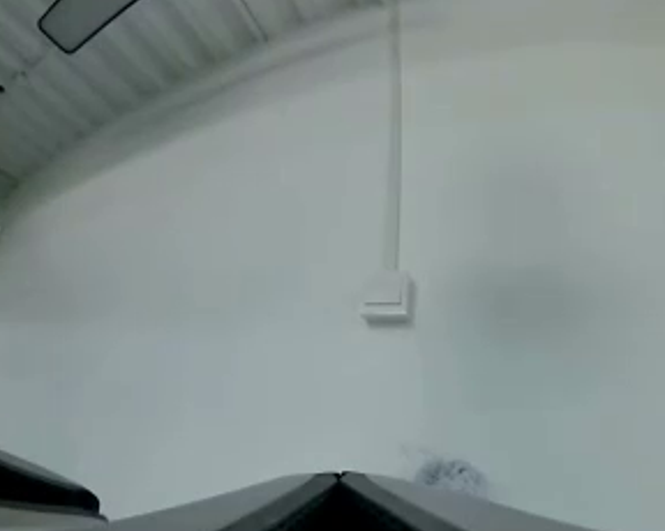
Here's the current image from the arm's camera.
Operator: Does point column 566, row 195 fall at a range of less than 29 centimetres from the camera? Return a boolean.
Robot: false
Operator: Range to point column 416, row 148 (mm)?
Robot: Point column 416, row 148 sits about 784 millimetres away.
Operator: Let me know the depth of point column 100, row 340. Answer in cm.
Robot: Maybe 96.0 centimetres.
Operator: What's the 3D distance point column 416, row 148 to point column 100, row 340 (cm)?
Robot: roughly 105.6 centimetres
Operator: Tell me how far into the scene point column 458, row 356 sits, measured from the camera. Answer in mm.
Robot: I'd estimate 548 millimetres.
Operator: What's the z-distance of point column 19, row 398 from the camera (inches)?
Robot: About 42.3 inches.
